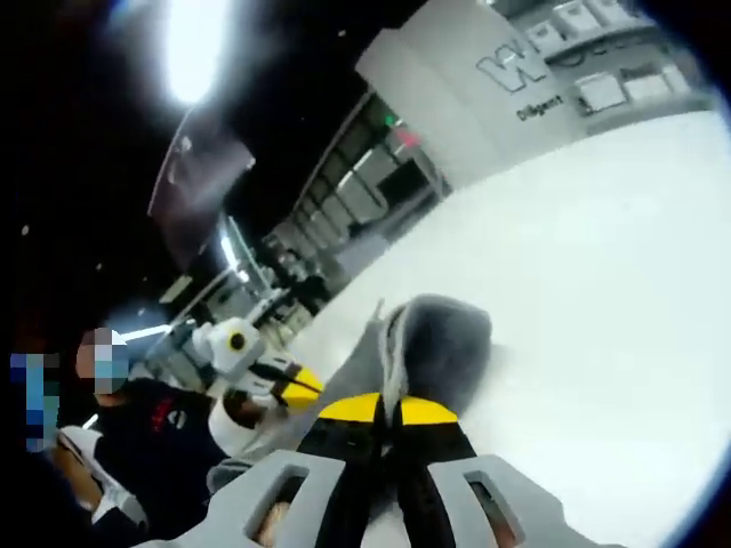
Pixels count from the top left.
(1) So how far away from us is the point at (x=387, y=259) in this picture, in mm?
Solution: The camera is 643 mm from the point at (x=387, y=259).
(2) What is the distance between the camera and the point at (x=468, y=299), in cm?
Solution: It's 24.1 cm away.
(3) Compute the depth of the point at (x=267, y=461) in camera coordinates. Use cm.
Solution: Maybe 5.6 cm.
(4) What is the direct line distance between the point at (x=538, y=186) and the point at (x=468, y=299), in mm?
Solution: Roughly 325 mm in a straight line.
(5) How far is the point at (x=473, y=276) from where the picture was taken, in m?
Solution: The depth is 0.273 m.
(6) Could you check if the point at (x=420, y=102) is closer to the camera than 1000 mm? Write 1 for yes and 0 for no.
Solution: 0
